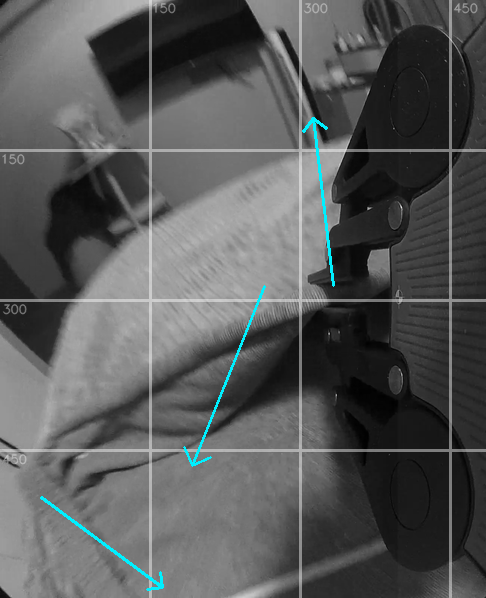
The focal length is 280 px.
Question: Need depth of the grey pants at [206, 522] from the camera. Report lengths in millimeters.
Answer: 125

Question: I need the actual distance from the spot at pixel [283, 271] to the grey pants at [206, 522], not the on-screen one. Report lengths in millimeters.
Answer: 221

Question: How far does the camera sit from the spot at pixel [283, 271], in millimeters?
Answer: 269

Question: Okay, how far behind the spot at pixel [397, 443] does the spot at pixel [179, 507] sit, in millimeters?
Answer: 80

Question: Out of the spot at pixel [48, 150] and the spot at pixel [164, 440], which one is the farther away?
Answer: spot at pixel [48, 150]

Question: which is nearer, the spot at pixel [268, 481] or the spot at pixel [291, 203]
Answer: spot at pixel [268, 481]

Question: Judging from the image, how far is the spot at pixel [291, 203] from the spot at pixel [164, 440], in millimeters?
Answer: 320

